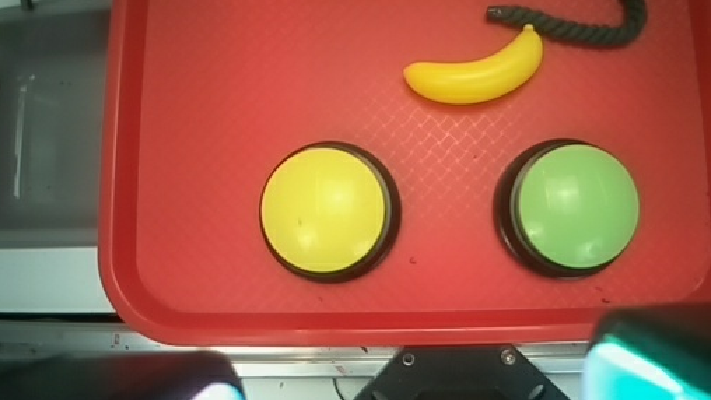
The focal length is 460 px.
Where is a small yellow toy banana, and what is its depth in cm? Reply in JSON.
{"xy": [477, 76], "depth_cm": 28.1}
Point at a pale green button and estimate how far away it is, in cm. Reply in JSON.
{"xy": [570, 209], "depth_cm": 26.2}
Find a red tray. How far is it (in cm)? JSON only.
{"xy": [249, 25], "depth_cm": 30.6}
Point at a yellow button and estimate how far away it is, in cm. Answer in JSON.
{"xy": [324, 211], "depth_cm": 26.1}
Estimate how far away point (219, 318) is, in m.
0.29
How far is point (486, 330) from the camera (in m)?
0.28
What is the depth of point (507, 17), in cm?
30.2
